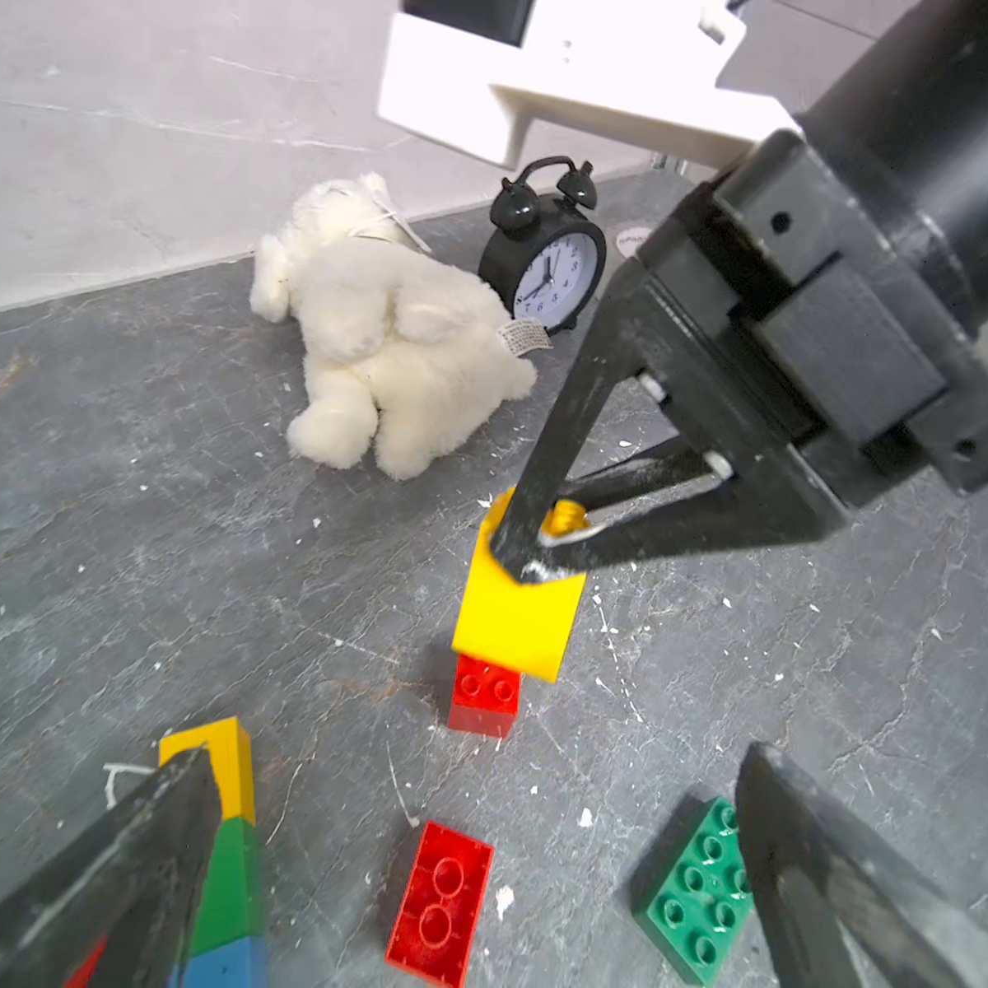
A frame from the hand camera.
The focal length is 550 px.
lens-to-lego at [440, 911] distance (cm) ... 22.9
axial distance tip to the green brick at [692, 914] (cm) ... 6.8
hand lateral shift for the green brick at [692, 914] (cm) ... right by 9.3
the yellow brick at [516, 619] forward offset from the fingertips along the approach axis (cm) ... 6.0
the lego at [440, 911] left or right of hand ... left
fingertip-to-yellow brick at [516, 619] lateral offset (cm) ... right by 1.2
wrist frame vert delta from the tool axis to the green brick at [692, 914] (cm) ... down by 17.6
